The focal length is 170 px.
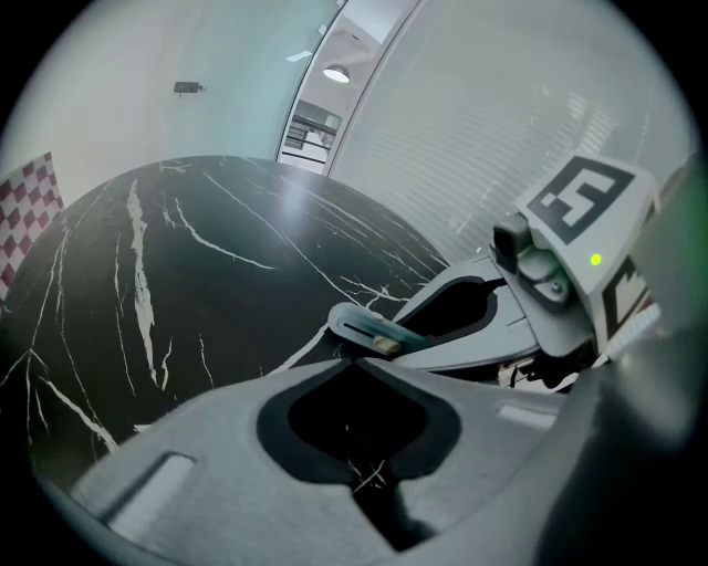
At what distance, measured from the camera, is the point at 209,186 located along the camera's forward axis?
0.214 m

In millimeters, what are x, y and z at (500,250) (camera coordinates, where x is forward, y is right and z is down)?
(92, 102, -20)

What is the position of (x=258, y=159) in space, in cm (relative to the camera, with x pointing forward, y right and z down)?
(41.9, -30.1, -38.1)

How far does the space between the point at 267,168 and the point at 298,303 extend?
0.444 meters

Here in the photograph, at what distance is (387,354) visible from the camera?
0.121m

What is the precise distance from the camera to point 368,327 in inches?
4.40

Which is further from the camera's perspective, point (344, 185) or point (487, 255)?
point (344, 185)

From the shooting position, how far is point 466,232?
42.0 cm

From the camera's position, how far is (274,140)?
1139 mm

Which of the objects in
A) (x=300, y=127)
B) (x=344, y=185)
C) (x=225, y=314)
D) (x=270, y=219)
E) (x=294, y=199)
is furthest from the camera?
(x=300, y=127)

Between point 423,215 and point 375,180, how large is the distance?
0.241 m

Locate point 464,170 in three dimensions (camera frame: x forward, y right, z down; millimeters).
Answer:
(377, 318, -314)

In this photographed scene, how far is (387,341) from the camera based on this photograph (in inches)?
4.59

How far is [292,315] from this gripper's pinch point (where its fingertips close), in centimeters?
6.7

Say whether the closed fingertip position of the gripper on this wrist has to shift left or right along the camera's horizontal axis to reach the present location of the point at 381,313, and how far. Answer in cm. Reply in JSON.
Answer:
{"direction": "right", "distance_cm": 2.2}

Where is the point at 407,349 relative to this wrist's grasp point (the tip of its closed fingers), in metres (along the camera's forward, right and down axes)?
(0.003, 0.032, -0.002)

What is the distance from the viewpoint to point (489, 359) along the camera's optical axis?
71 millimetres

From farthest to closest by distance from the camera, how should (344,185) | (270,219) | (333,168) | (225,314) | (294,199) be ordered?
(333,168) > (344,185) > (294,199) > (270,219) > (225,314)

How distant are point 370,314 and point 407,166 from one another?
0.588m

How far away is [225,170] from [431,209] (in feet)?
1.878

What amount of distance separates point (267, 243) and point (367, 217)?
26.7cm

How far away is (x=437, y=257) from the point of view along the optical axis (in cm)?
40.4

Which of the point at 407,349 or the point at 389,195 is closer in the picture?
the point at 407,349

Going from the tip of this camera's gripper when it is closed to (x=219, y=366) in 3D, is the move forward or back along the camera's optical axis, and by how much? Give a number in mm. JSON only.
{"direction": "back", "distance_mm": 28}

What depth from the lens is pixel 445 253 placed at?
0.478 m

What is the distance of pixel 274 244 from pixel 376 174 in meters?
0.572

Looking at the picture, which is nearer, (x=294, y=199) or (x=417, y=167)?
(x=294, y=199)
